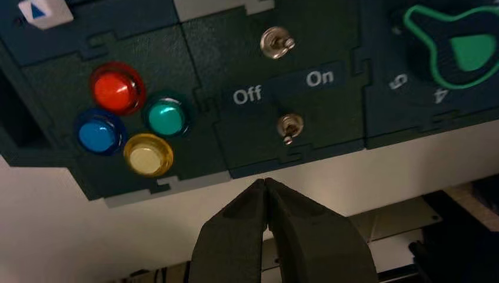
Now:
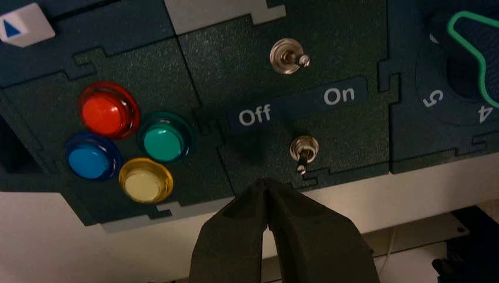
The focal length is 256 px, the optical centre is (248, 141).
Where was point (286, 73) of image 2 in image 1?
[275, 57]
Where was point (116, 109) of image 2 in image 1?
[125, 88]
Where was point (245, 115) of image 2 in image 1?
[238, 94]
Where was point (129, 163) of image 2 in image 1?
[134, 137]
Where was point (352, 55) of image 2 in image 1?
[330, 43]
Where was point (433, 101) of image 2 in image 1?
[399, 84]
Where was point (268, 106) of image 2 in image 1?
[259, 87]
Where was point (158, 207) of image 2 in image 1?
[158, 181]
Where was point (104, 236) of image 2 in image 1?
[99, 221]
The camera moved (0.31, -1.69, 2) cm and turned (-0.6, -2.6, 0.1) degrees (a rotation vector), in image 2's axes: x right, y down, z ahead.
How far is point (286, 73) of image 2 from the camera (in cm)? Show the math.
In image 1: (275, 57)
Lens distortion: small
With the camera's turn undone = (275, 57) rotated by (0.6, 2.6, -0.1) degrees = (287, 53)
Shift in y = 53 - 73 = -20 px
Pixels from centre = 53 - 141 = -88 px
Depth = (focal length × move down - pixels from centre × move ahead) / shift = (256 × (-1.69) - (-88) × 2) / (-20) = (-432.64 - (-176)) / (-20) = -256.64 / (-20) = 12.8 cm
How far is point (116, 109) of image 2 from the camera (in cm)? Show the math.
In image 1: (125, 88)
Lens distortion: small
With the camera's turn undone = (125, 88) rotated by (0.6, 2.6, -0.1) degrees = (139, 87)
Shift in x = 139 - 116 = 23 px
Pixels from centre = 139 - 248 = -109 px
Depth = (focal length × move right - pixels from centre × move ahead) / shift = (256 × 0.31 - (-109) × 2) / 23 = (79.36 - (-218)) / 23 = 297.36 / 23 = 12.9 cm
